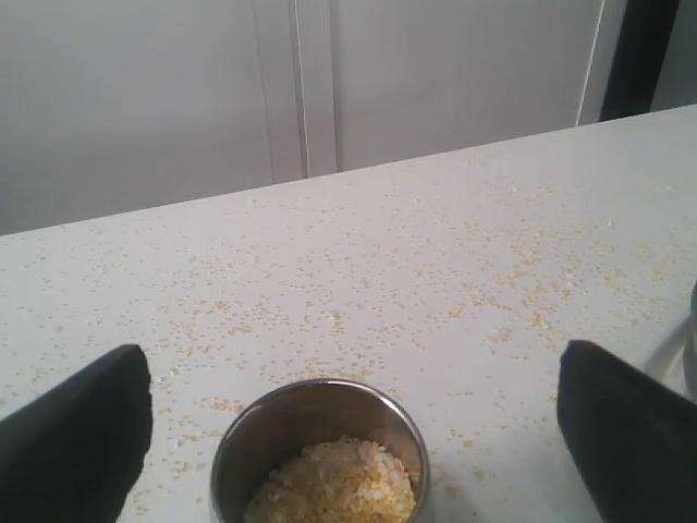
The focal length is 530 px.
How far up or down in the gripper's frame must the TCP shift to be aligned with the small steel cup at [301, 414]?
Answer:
58mm down
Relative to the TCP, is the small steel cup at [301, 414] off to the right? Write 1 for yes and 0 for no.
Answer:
0
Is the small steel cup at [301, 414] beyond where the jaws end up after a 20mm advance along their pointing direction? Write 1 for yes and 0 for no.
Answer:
1
